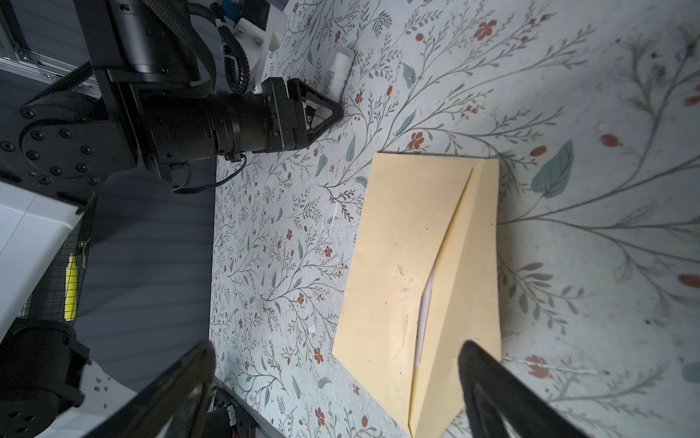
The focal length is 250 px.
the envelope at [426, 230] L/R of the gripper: Right.
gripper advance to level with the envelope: 11.7 cm.
